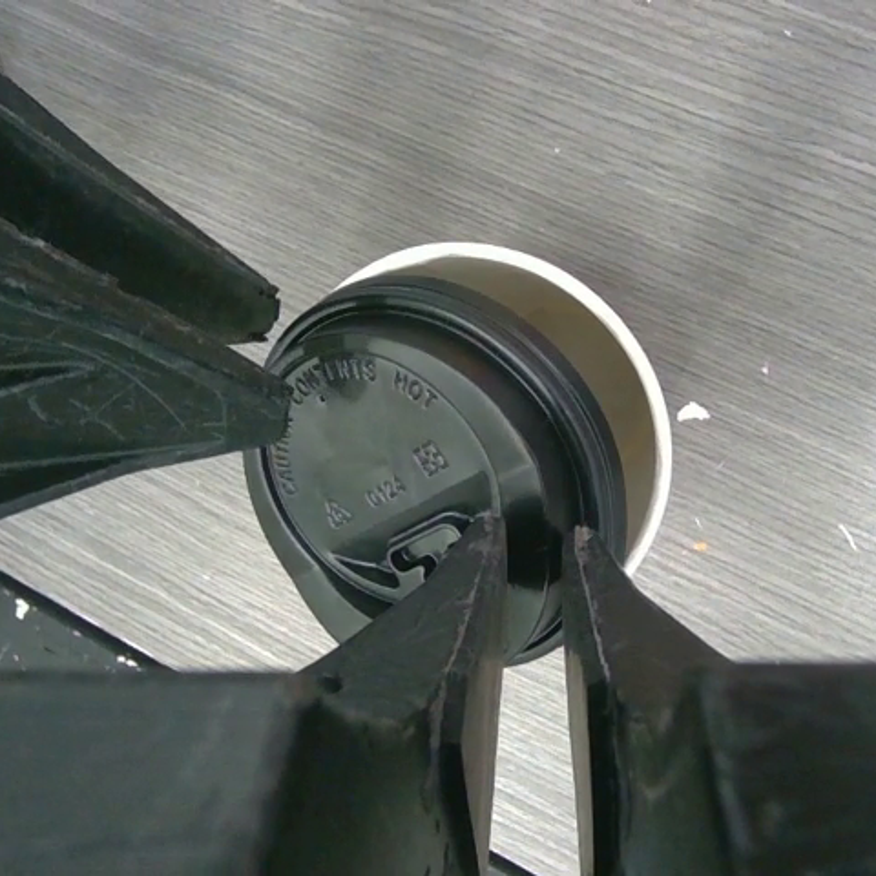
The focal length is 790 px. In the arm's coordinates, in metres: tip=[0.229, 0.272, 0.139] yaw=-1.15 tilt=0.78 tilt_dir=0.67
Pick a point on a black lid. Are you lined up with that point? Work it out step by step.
Black lid: at (448, 429)
Where the gripper would land if it went straight down: (532, 543)
Offset right in the image: about -0.014 m
Offset up in the image: about 0.022 m
Image right, in the arm's axes = (cos(yaw), sin(yaw)) = (cos(-1.15), sin(-1.15)) = (0.408, -0.913)
Image up, in the arm's axes = (-sin(yaw), cos(yaw)) = (0.913, 0.408)
Move = offset right * image right + offset up * image up = -0.014 * (0.408, -0.913) + 0.022 * (0.913, 0.408) = (0.014, 0.022) m
New position = tip + move = (0.229, 0.272) + (0.014, 0.022) = (0.243, 0.294) m
Length of the move = sqrt(0.014^2 + 0.022^2) = 0.026 m
Lined up (within 0.02 m)? 0.026 >= 0.02, so no
